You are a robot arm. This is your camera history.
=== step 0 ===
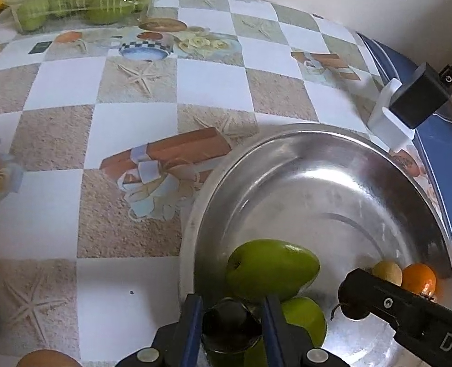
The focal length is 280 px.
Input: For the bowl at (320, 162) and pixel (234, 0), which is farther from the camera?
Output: pixel (234, 0)
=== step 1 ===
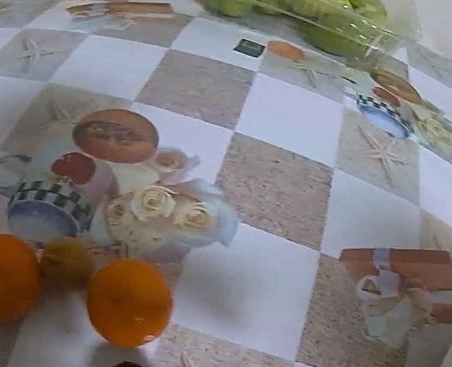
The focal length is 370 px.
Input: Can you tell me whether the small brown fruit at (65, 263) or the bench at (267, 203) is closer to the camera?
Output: small brown fruit
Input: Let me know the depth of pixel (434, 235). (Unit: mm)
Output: 215
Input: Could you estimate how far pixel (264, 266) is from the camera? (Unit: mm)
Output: 181
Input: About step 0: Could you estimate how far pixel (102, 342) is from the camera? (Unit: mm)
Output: 127
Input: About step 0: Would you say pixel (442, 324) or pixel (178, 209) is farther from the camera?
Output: pixel (178, 209)
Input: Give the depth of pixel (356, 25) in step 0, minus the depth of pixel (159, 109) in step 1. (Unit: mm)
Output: 178
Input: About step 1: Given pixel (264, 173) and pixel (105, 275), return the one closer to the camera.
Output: pixel (105, 275)
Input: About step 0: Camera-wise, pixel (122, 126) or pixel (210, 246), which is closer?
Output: pixel (210, 246)
